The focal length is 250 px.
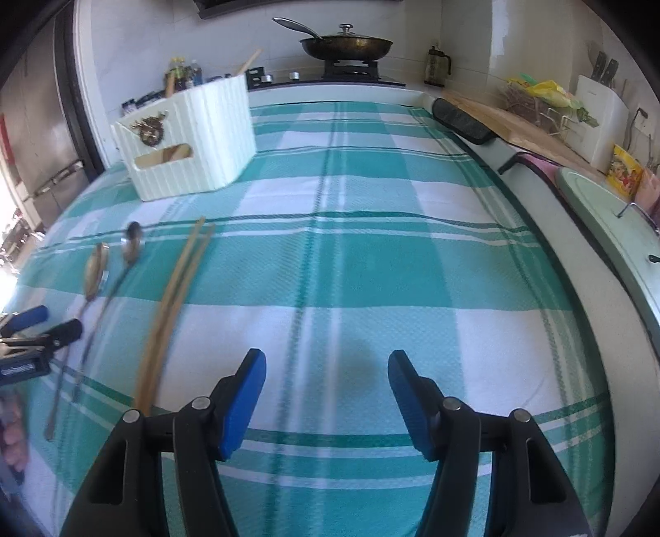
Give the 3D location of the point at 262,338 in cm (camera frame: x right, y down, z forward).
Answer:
(-3.7, 3.1, 14.4)

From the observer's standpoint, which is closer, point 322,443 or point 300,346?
point 322,443

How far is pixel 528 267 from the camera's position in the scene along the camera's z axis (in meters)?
0.166

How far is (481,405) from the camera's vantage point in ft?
0.359

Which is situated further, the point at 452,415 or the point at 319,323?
the point at 319,323

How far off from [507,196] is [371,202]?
172mm

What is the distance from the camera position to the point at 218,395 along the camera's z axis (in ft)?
0.254

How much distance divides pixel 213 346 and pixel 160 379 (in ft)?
0.141

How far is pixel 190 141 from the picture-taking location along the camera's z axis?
0.684 ft

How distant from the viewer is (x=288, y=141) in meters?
0.351

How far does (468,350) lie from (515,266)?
0.326 feet

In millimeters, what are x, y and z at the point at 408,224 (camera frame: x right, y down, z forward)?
(71, -52, 205)

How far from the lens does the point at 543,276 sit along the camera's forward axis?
15.8cm

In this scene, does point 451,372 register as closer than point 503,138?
Yes

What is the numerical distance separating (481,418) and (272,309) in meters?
0.129

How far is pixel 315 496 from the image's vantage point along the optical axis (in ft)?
0.291

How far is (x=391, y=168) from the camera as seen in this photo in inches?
10.79

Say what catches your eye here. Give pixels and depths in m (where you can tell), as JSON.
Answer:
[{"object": "chopsticks", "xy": [173, 301], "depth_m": 0.162}, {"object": "cutting board", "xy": [515, 123], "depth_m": 0.259}, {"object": "spoons", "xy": [96, 269]}, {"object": "lidded pan", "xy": [346, 45]}, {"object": "holder", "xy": [190, 136], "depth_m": 0.204}]
